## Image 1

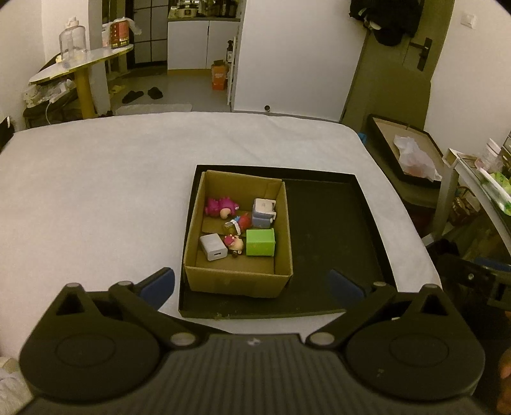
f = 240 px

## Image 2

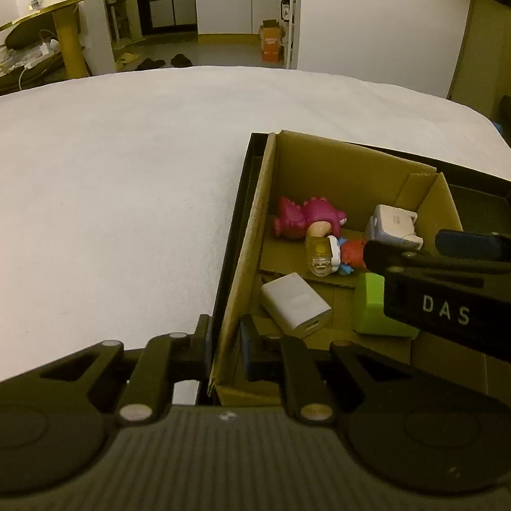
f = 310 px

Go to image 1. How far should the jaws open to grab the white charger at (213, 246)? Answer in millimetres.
Looks like 37 mm.
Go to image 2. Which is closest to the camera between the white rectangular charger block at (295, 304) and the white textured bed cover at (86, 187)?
Going with the white rectangular charger block.
